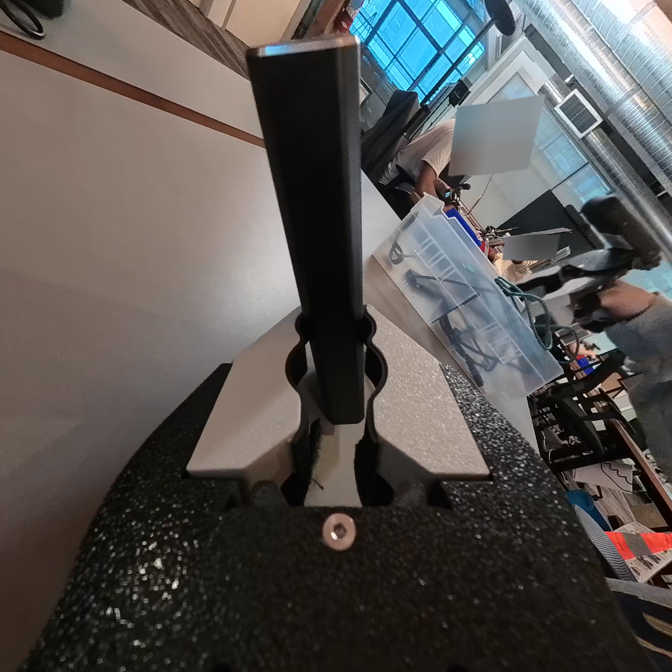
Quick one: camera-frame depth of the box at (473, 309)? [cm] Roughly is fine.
Depth: 37 cm.
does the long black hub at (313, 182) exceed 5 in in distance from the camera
nope
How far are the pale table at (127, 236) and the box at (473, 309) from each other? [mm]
Approximately 364 mm.
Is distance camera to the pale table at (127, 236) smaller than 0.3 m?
yep
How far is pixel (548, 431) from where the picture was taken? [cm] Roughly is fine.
Roughly 330 cm from the viewpoint.
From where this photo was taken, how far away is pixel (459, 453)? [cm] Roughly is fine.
Estimated at 7 cm.
